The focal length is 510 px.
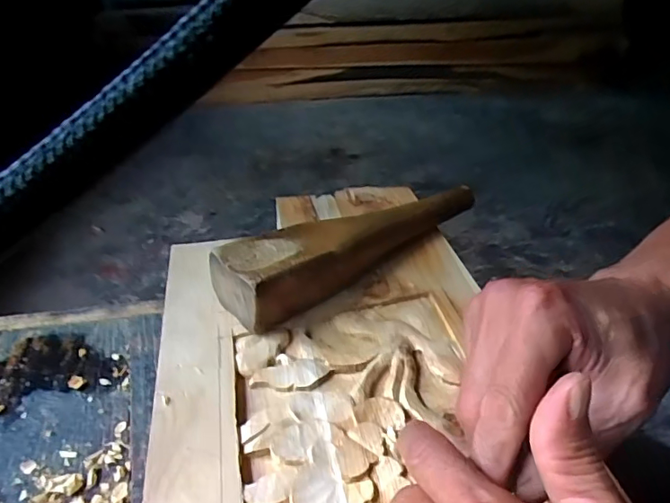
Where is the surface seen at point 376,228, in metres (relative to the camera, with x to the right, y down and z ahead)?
(0.036, -0.020, 0.439)

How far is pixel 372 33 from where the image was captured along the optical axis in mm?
2528

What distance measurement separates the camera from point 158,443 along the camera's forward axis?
299 millimetres

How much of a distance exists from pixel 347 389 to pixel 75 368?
226 millimetres

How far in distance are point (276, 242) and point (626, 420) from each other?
26.3 cm

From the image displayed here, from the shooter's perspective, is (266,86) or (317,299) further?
(266,86)

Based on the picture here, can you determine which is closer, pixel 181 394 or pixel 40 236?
pixel 181 394

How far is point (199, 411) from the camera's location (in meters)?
0.32

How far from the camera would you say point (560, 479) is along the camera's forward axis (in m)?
0.18

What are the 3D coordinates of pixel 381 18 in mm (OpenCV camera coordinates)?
(226, -1140, 2503)

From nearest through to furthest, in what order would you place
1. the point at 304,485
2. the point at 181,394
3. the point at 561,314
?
the point at 561,314 < the point at 304,485 < the point at 181,394

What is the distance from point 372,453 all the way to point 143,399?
19.3cm

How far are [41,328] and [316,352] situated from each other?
0.25m

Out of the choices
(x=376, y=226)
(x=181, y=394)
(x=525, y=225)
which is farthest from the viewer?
(x=525, y=225)

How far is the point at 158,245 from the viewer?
136.0 centimetres

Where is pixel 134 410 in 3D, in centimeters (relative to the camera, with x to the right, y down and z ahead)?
(-14.9, 11.8, 38.1)

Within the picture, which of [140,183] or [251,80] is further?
[251,80]

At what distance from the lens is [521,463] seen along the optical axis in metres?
0.21

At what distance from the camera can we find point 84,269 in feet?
4.35

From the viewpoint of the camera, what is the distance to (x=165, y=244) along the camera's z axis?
4.476 feet

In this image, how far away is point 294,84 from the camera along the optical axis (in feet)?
8.55

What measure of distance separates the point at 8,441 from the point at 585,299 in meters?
0.38

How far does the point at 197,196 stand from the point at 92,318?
122.7 cm
